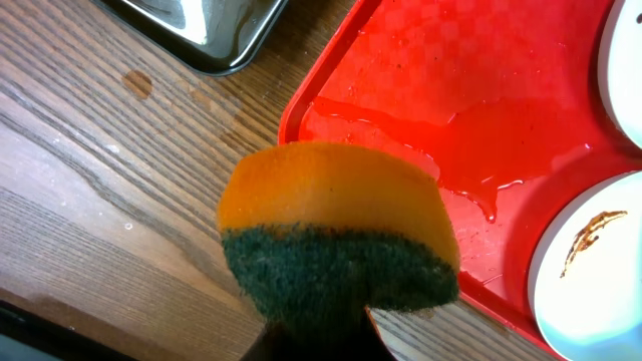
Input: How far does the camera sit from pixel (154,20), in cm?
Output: Approximately 18.9 cm.
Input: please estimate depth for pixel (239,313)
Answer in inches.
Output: Approximately 10.4 in.
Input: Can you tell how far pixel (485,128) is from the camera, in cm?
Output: Approximately 24.1 cm.
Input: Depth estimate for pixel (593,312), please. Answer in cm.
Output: Approximately 29.2 cm.
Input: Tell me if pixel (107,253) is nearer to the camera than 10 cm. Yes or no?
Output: No.
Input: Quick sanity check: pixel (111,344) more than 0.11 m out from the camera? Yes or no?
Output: Yes.
